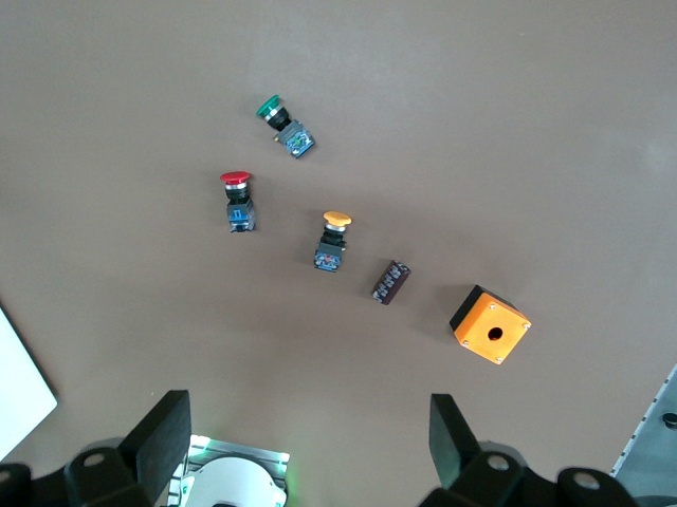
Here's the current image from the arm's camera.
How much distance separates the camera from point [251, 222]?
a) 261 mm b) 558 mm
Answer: b) 558 mm
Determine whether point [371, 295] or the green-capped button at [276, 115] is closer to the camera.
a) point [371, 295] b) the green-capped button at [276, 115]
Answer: b) the green-capped button at [276, 115]
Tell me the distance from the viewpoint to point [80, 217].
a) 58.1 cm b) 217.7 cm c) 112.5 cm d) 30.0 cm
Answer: a) 58.1 cm
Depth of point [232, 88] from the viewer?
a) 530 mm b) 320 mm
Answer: a) 530 mm
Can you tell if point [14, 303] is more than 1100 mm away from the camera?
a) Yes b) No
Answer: b) No
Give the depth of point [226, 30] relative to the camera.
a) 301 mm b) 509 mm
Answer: b) 509 mm
